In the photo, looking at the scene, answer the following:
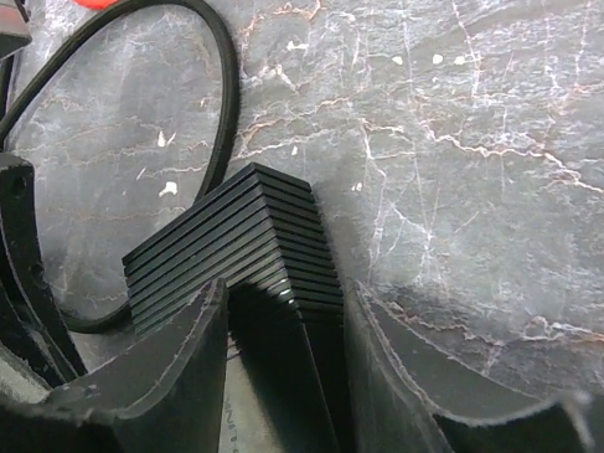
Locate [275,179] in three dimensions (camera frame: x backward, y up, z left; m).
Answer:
(-0.162, 0.014, 0.008)

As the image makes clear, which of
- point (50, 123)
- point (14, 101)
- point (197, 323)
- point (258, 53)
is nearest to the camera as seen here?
point (197, 323)

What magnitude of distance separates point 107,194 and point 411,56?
0.504 feet

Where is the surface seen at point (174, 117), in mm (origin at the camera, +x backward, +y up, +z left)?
(-231, 47, 55)

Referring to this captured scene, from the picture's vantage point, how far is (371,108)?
172 mm

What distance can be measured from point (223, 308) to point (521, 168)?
0.085m

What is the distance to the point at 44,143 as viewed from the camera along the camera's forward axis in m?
0.295

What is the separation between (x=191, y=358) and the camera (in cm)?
9.1

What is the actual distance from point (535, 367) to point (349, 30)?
0.122 m

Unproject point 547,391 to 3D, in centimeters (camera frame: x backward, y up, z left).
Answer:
(-12.6, -3.9, -5.7)

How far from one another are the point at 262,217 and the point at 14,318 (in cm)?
9.1

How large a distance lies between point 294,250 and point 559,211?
69 millimetres

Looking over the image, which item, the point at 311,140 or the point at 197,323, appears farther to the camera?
the point at 311,140

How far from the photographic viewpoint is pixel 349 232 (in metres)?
0.167

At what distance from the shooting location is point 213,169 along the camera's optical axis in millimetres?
204

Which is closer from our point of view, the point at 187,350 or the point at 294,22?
the point at 187,350

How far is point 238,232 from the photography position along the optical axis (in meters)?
0.156

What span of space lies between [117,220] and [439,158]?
0.150 meters

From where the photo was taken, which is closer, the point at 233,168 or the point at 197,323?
the point at 197,323

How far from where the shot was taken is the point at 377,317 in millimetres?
112

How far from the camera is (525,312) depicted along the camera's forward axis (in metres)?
0.132

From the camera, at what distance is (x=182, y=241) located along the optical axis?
0.558 ft

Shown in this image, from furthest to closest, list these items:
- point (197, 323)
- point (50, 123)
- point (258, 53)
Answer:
point (50, 123) > point (258, 53) > point (197, 323)
